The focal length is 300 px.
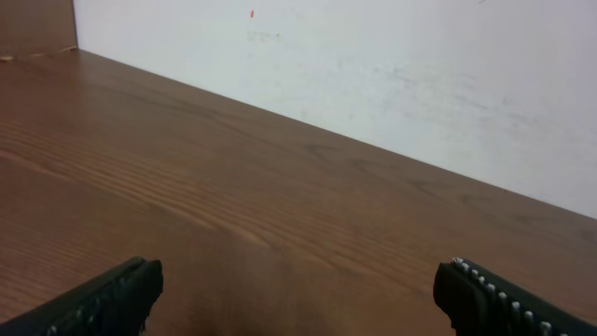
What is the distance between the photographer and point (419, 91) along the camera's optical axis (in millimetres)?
562

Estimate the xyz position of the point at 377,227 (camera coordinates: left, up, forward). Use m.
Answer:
(-0.102, -0.078, 0.401)

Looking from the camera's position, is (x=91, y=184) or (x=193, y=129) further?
(x=193, y=129)

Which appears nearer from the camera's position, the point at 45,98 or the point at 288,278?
the point at 288,278

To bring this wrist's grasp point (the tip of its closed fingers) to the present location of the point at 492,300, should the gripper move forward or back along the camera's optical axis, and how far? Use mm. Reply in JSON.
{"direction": "back", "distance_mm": 20}

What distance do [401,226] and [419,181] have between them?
0.523 ft

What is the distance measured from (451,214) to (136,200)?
446mm

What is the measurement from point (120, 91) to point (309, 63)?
0.343 metres

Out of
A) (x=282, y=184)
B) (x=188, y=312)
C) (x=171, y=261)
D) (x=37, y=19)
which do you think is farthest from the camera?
(x=37, y=19)

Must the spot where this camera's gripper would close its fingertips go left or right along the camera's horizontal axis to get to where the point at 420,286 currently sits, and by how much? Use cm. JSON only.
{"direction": "right", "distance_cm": 13.4}

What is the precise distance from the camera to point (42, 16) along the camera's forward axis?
0.563 metres

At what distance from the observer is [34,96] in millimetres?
447

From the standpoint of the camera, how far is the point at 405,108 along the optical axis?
581mm

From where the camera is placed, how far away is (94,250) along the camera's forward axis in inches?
10.39

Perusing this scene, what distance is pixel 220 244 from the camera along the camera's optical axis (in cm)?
30.9

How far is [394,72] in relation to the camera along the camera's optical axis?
554 millimetres

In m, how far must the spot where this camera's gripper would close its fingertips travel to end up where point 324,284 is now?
0.224

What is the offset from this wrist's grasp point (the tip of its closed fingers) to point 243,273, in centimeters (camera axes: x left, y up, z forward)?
(5.3, -6.5, 19.2)

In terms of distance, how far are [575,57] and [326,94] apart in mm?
415

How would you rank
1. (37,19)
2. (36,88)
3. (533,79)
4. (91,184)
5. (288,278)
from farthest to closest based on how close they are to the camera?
(37,19)
(533,79)
(36,88)
(91,184)
(288,278)

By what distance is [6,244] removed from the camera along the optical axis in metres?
0.248

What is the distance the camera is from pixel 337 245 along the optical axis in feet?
1.158

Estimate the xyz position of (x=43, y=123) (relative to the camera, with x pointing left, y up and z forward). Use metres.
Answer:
(0.341, 0.060, 0.398)

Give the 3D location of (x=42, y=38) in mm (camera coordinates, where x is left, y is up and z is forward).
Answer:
(493, 248, 574)

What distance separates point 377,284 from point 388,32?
1.380 ft

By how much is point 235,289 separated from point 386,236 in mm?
209

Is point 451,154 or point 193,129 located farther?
point 451,154
